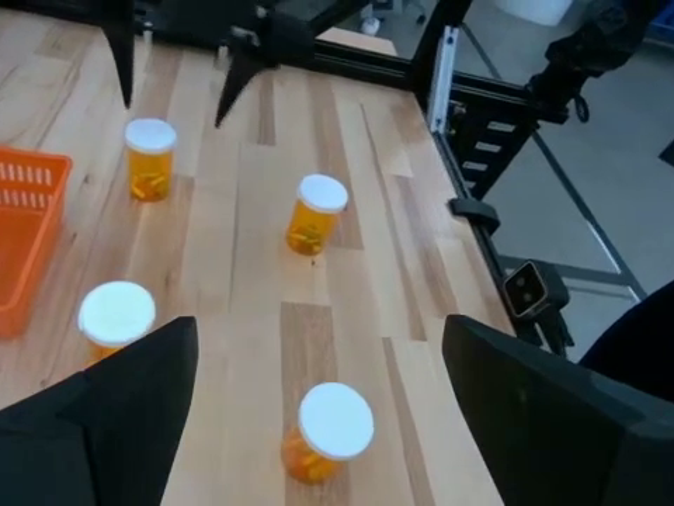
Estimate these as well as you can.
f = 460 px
A list sorted from nearest to farthest from the camera puts the round white cap @ x=323, y=194 before the pill bottle @ x=329, y=437. Is that order correct or wrong?
Answer:
wrong
Does the round white cap @ x=323, y=194 fall short of being as far from the camera as the pill bottle @ x=329, y=437?
Answer:
no
